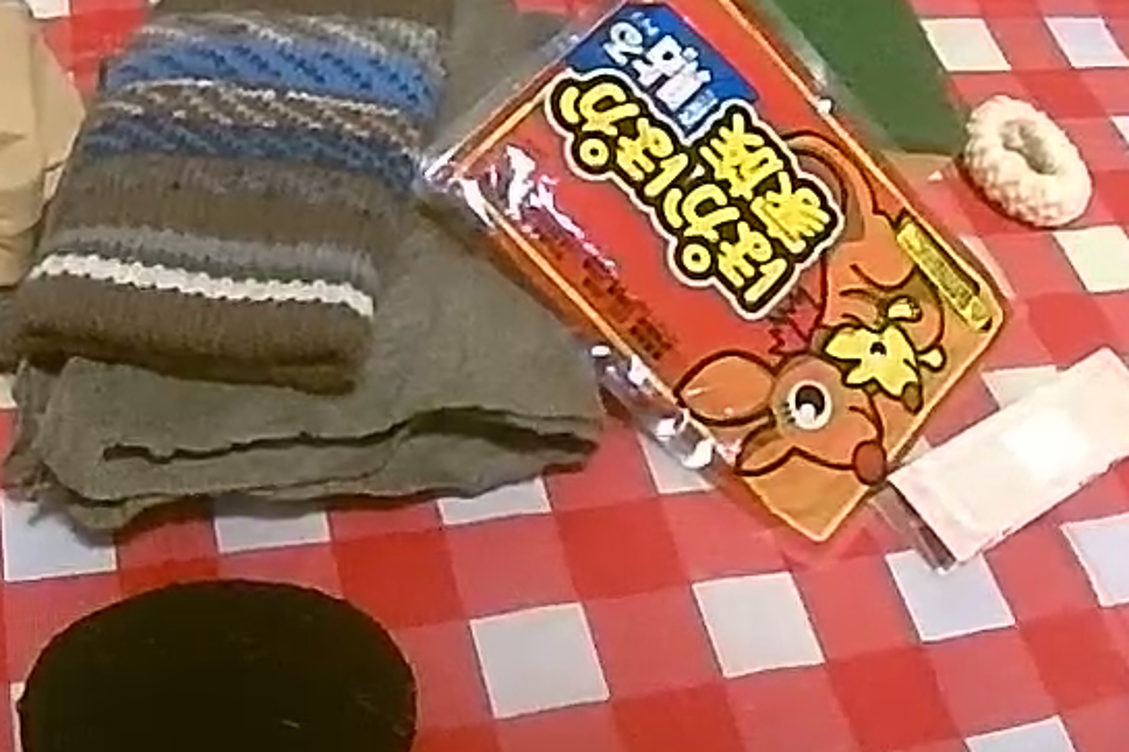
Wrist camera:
If the arm must grab whichever item is horizontally nearer the right edge of the image, which does it take, the small white packet at (1020, 458) or the red foil packet at (740, 230)?
=> the small white packet
If this image were split down the middle into two tiles, which tile would lack the white scrunchie, left or right?
=> left
Suppose the white scrunchie gets nudged to the right in the picture; would it end up more centred?
=> no
Should the operator aim the camera further right or left to push the grey cloth at (367, 417) out of the frame sooner?
=> right
To tow the small white packet at (1020, 458) toward the nearer side edge of the picture, do you pull it left?
=> no
